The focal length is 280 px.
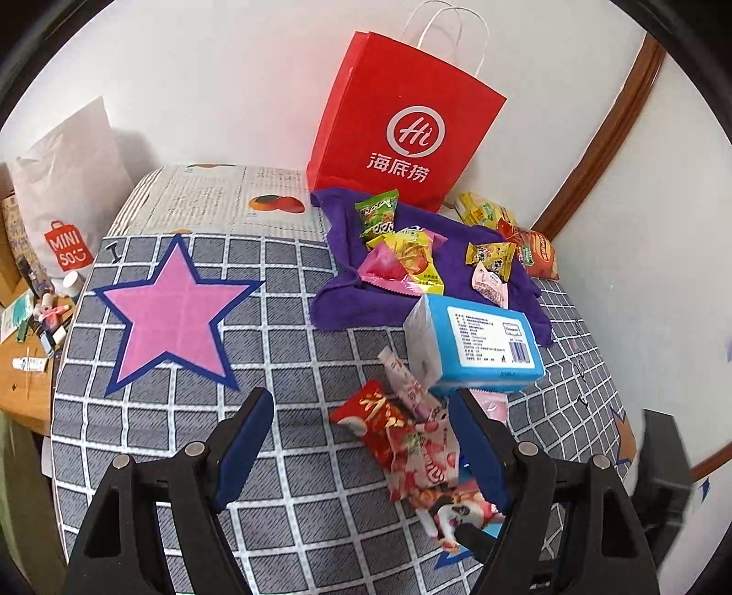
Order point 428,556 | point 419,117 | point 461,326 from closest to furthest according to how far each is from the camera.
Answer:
point 428,556, point 461,326, point 419,117

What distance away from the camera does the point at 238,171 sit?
0.39 metres

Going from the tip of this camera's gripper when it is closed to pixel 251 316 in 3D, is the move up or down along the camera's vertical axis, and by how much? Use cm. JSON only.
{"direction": "up", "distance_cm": 3.7}

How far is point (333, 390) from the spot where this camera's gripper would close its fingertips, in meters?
0.12

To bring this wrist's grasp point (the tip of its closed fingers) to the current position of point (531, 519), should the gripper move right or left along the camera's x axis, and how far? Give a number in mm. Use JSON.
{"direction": "right", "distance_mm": 40}

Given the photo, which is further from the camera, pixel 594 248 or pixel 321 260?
pixel 594 248

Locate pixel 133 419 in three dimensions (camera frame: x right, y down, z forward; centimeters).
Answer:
(-17.9, 8.0, 15.6)

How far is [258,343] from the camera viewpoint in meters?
0.24

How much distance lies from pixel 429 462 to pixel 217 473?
0.19 m

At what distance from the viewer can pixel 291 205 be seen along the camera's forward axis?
15.01 inches

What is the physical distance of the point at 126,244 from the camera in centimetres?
23.4

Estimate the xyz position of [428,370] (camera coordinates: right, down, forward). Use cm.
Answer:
(6.1, 4.7, 24.6)

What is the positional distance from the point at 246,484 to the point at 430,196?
46.0 cm

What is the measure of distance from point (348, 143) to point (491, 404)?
36.5 centimetres

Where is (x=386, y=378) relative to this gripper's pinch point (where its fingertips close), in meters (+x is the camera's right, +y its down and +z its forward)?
(0.025, 0.023, 0.135)

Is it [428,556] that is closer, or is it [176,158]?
[428,556]

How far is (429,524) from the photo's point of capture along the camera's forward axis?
17.7 cm

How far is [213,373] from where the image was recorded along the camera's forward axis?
21.0 cm

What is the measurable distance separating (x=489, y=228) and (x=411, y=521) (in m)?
0.49

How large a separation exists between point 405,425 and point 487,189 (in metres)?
0.60

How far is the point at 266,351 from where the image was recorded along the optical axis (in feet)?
0.79

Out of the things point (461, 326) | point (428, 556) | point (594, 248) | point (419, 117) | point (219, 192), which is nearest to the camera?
point (428, 556)

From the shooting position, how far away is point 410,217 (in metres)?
0.42

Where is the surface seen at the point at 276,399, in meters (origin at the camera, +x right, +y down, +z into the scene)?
(-0.069, 0.067, 0.217)

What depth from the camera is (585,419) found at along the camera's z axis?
325 millimetres

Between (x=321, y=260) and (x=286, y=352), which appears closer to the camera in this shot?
(x=286, y=352)

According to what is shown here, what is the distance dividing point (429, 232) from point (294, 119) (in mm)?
302
